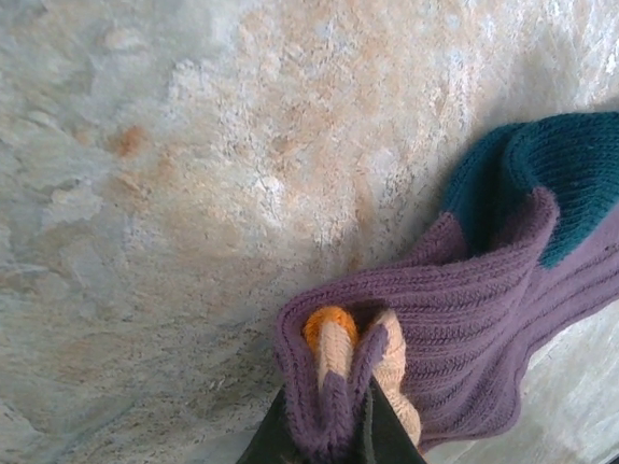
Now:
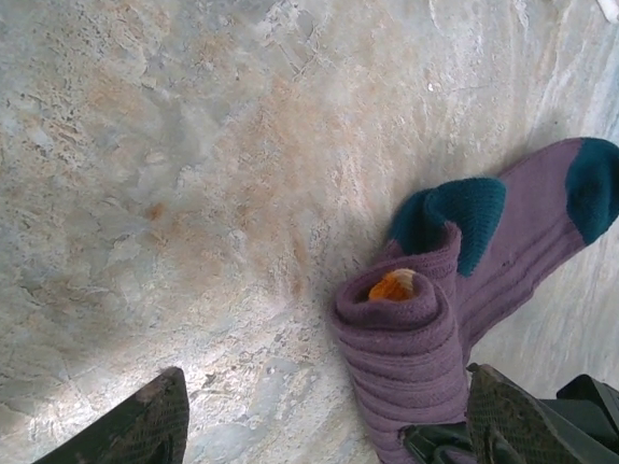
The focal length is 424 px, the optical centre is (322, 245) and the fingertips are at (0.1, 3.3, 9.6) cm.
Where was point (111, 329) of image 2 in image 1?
[57, 326]
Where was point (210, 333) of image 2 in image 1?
[218, 326]
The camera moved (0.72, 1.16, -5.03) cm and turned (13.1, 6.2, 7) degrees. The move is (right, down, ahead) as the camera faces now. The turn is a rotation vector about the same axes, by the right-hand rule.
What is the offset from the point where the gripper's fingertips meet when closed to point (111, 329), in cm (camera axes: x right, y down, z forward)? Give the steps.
In image 1: (57, 326)
Lens distortion: small
With the camera's turn undone = (57, 326) rotated by (-13.1, -6.2, -7) degrees = (-19, 486)
Parallax in y = 486 - 329 = 157 px
Pixels from centre = 486 - 245 = 241 px
Depth = (focal length * move down - pixels from centre * move ahead) / parallax = (424 * 1.16 - 241 * (-5.03)) / 157 = (491.84 - (-1212.23)) / 157 = 1704.07 / 157 = 10.9 cm
Right of the camera = (x - centre x) * depth / focal length = (111 - 322) * 10.9 / 424 = -5.4 cm
Down from the camera = (y - centre y) * depth / focal length = (329 - 245) * 10.9 / 424 = 2.2 cm
From the fingertips = (right, down, depth) - fingertips = (-5.4, 2.2, 10.9) - (0.1, 3.3, 9.6) = (-5.5, -1.1, 1.3) cm
Between the fingers? no
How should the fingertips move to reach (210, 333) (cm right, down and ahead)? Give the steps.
In image 1: (218, 326)
Lens distortion: small
With the camera's turn undone = (218, 326) rotated by (-13.1, -6.2, -7) degrees = (176, 455)
Parallax in y = 455 - 333 = 122 px
Pixels from centre = 455 - 245 = 210 px
Depth = (focal length * move down - pixels from centre * move ahead) / parallax = (424 * 1.16 - 210 * (-5.03)) / 122 = (491.84 - (-1056.3)) / 122 = 1548.14 / 122 = 12.7 cm
Right of the camera = (x - centre x) * depth / focal length = (210 - 322) * 12.7 / 424 = -3.4 cm
Down from the camera = (y - centre y) * depth / focal length = (333 - 245) * 12.7 / 424 = 2.6 cm
From the fingertips = (right, down, depth) - fingertips = (-3.4, 2.6, 12.7) - (0.1, 3.3, 9.6) = (-3.5, -0.7, 3.1) cm
Between the fingers? no
